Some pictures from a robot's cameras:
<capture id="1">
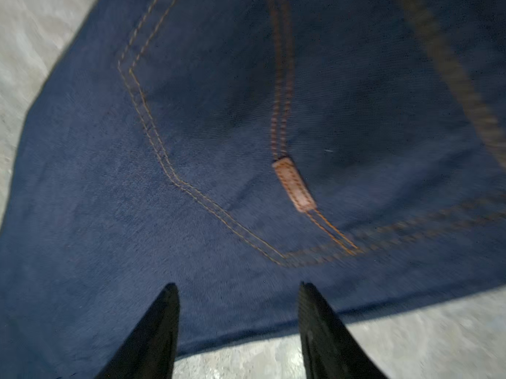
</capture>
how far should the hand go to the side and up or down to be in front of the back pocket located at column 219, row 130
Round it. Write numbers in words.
Left: one centimetre, up: four centimetres.
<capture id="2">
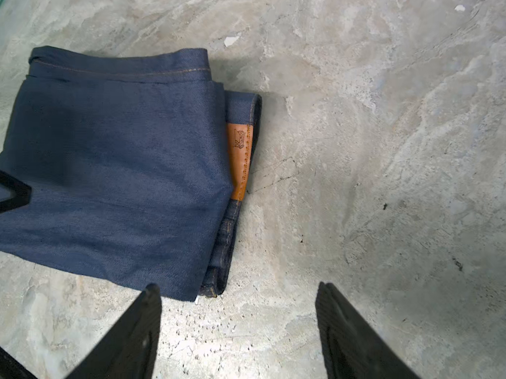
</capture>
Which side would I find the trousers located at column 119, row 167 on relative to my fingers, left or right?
Left.
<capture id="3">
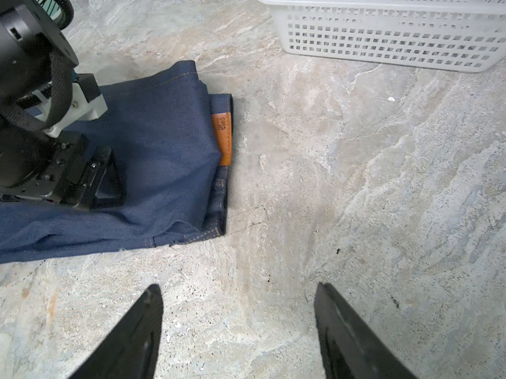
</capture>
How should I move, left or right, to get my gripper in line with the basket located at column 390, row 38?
Right.
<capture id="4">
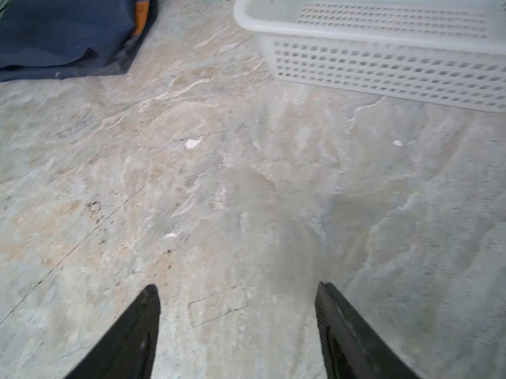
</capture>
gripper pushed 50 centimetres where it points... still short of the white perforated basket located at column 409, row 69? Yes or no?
No.
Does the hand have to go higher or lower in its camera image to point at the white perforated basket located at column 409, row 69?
Up.
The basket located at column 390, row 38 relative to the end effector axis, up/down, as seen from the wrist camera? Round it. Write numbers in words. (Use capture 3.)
Up: seven centimetres.
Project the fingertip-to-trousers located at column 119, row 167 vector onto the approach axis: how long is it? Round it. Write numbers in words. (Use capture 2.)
Eighteen centimetres.
